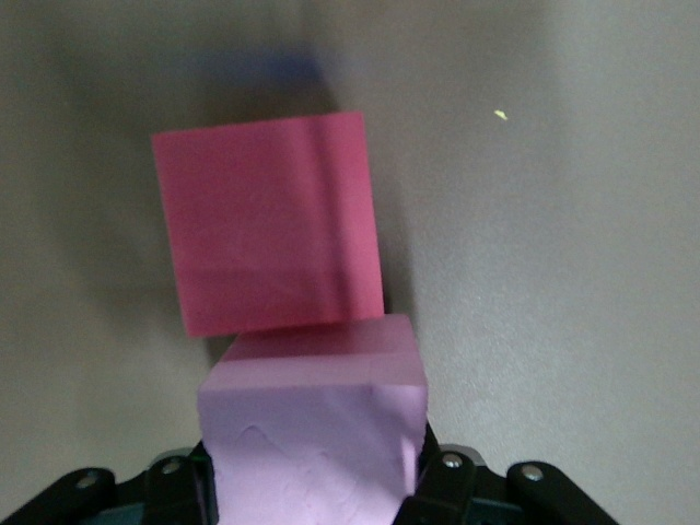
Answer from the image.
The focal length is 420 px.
> As seen in the photo, which lies farther from the camera: point <550, 172> or the red block located at <267, 225>? Not visible? Then just say 'N/A'.
point <550, 172>
> Which is more close to camera, point <628, 109> or the pink block located at <312, 420>? Not visible? Then just say 'N/A'.
pink block located at <312, 420>
> Find the real distance, not the image one, between point <534, 288> and point <229, 153>. (in centimeters) Digits only.
13.4
> What's the depth of point <512, 457> in this frame in centimeters? Digits only.
18.9
